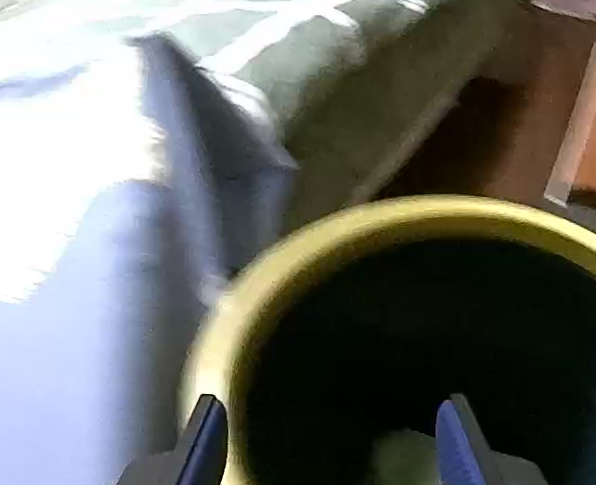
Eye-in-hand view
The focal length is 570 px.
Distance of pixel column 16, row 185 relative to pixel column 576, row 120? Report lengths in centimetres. Around 188.4 cm.
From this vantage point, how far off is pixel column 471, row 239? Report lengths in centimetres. Around 31.0 cm.
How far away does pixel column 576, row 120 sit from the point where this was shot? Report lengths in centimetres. Around 177.4 cm.
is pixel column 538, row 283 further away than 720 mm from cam No.
